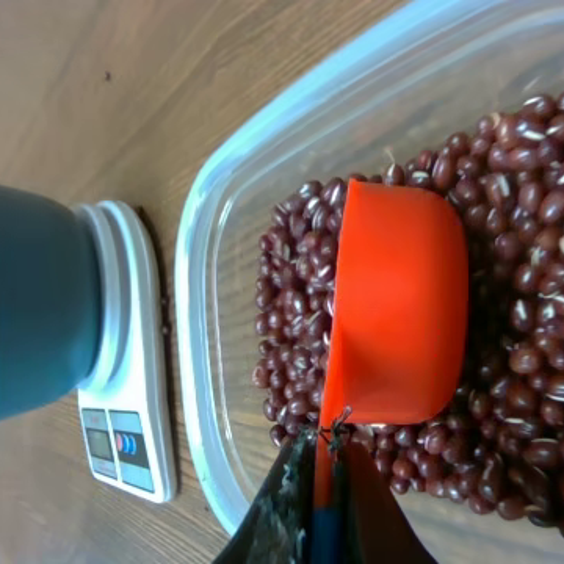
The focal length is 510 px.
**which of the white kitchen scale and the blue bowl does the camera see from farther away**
The white kitchen scale.

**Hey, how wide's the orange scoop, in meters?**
Roughly 0.030 metres.

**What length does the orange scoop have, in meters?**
Roughly 0.054 metres.

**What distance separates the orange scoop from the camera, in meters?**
Roughly 0.107 metres.

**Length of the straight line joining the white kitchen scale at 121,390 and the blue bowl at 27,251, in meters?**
Roughly 0.116 metres.

